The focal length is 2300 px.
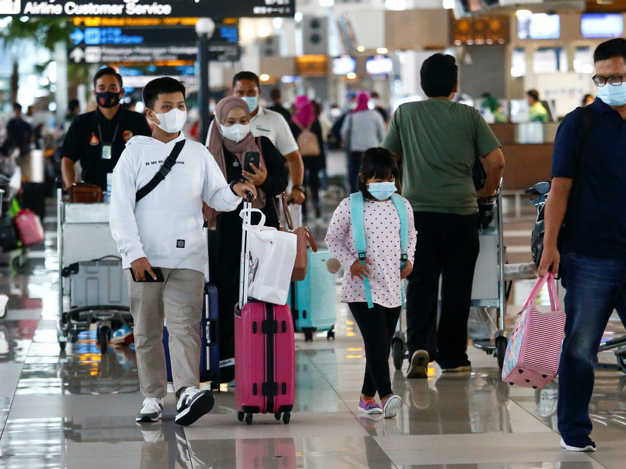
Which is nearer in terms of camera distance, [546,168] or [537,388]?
[537,388]

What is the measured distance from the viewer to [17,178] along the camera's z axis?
116 ft

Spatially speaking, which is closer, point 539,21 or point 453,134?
point 453,134

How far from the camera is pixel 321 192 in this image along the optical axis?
5406cm

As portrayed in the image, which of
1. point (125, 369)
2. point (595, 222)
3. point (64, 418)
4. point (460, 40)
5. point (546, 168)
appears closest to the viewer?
point (595, 222)

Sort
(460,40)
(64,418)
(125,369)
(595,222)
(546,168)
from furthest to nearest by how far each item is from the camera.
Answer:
(460,40), (546,168), (125,369), (64,418), (595,222)

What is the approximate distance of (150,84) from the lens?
1158cm

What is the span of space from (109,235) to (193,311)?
4795 mm

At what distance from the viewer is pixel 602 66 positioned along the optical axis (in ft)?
32.5

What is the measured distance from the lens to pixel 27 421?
1183cm

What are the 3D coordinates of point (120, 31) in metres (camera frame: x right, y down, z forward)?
(-3.11, -3.29, 37.33)

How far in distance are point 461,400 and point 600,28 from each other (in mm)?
48078

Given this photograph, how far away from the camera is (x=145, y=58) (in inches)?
1564

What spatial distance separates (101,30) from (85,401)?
2515cm

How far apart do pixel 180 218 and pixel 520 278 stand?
415 cm

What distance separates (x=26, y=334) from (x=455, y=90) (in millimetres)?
5398

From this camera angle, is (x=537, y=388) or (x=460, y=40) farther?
(x=460, y=40)

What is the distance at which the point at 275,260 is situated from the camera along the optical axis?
11.2m

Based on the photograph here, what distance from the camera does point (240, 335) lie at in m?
11.4

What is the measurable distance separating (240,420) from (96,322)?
19.2 feet

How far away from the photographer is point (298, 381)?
14.2 metres

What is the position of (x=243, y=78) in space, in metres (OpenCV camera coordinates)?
(-0.46, -1.05, 15.45)

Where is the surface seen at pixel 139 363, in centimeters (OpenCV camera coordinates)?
(-88, 66, 1172)
